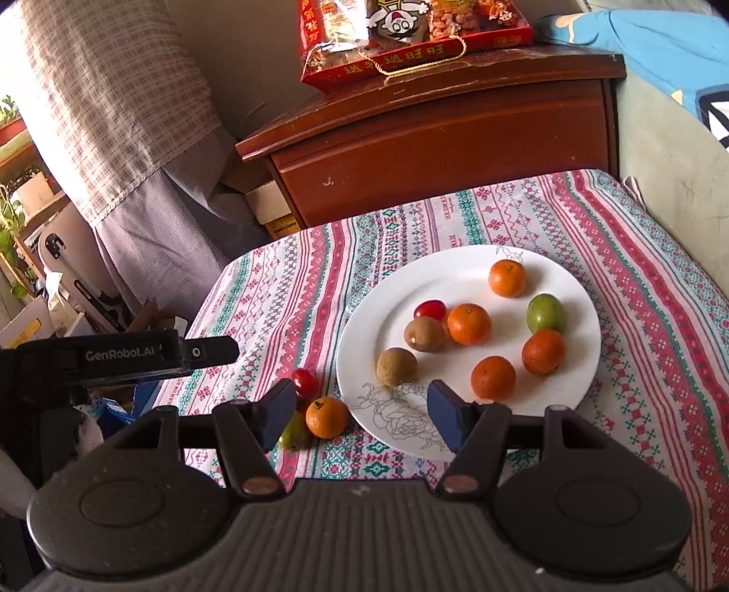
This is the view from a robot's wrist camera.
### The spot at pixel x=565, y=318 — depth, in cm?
20.6

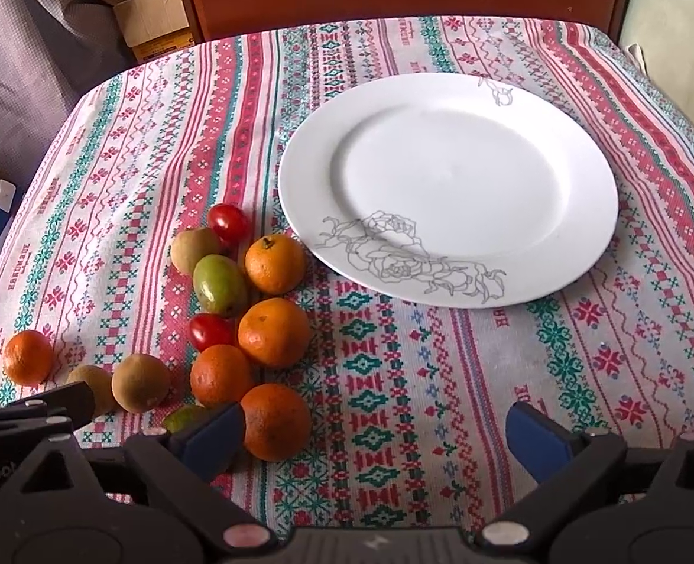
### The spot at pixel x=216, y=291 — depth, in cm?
20.6

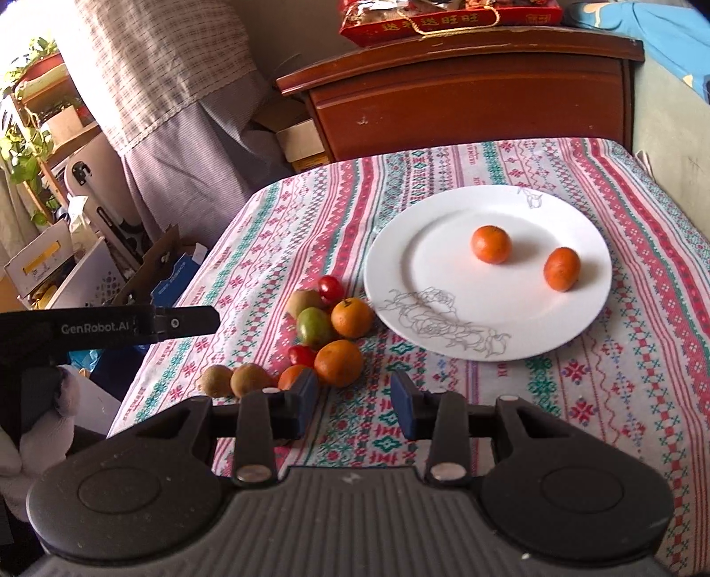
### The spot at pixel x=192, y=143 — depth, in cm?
52.8

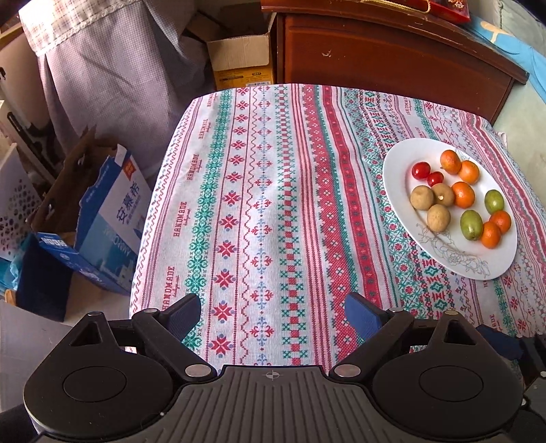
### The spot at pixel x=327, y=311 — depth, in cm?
19.7

